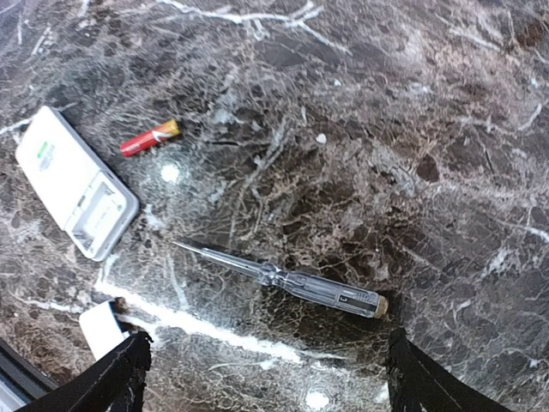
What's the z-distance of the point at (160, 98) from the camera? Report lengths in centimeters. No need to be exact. 19 centimeters.
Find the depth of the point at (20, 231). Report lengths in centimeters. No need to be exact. About 20 centimeters from the camera.
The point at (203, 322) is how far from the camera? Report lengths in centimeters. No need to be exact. It's 17 centimeters away.
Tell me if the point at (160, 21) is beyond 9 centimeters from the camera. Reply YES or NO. YES
